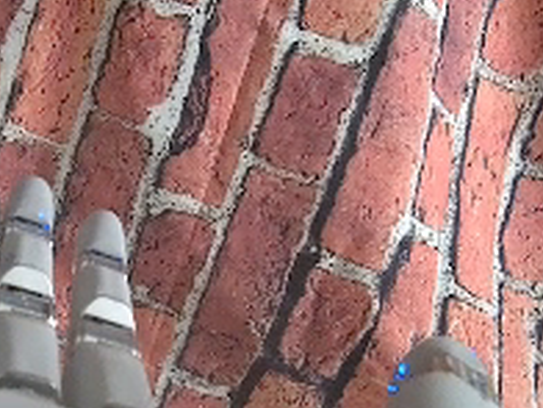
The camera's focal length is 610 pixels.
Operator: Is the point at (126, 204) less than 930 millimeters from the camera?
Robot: Yep
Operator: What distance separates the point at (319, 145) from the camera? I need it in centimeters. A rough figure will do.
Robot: The depth is 52 centimeters.
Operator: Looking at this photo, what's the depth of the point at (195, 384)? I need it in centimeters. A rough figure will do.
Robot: Looks like 56 centimeters.
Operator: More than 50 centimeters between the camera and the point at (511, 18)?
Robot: Yep
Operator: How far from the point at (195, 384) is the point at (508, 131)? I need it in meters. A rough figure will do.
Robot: Approximately 0.35 meters.
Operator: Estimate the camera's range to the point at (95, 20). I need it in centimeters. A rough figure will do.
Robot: Its depth is about 50 centimeters.
